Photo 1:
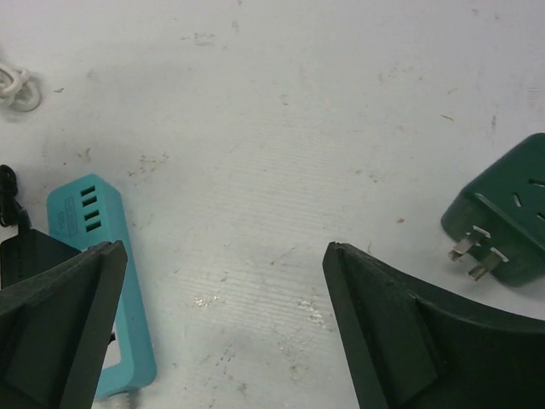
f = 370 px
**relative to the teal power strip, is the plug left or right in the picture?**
right

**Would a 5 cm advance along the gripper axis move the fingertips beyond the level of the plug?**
Yes.

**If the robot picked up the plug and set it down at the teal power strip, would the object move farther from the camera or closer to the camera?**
farther

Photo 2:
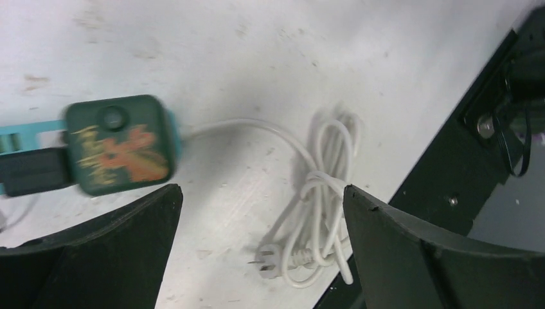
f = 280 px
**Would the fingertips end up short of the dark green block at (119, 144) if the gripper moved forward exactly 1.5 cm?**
Yes.

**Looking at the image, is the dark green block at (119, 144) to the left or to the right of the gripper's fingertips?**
left

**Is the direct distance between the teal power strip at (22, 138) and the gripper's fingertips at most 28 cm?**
Yes.

